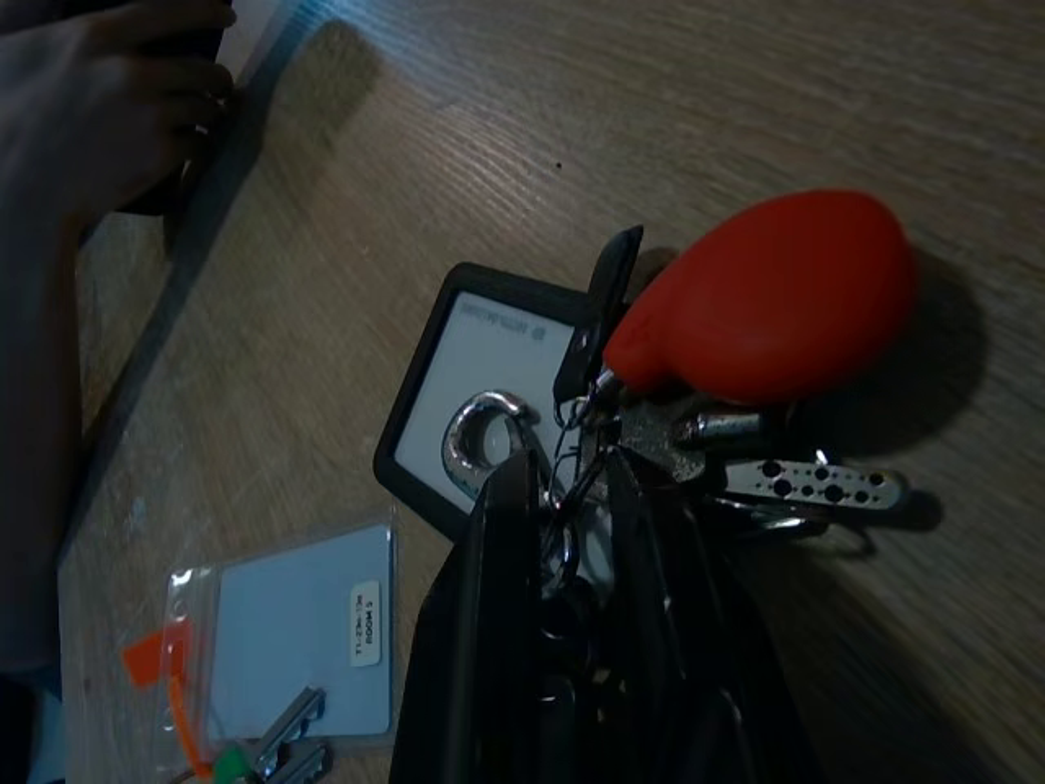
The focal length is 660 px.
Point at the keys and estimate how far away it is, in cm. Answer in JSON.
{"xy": [719, 451], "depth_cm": 10.7}
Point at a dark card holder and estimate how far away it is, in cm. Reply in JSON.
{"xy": [474, 383], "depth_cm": 16.5}
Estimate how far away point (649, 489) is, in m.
0.089
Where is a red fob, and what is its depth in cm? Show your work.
Pixel: (768, 301)
Endpoints: (620, 381), (906, 238)
Size in pixels = √((906 − 620)² + (381 − 238)²) = 320 px
Actual size ≈ 4.8 cm
Depth = focal length × actual size ÷ size in pixels = 660 × 4.8 ÷ 320 = 9.9 cm
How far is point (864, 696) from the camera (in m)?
0.096
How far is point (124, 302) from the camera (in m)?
0.398
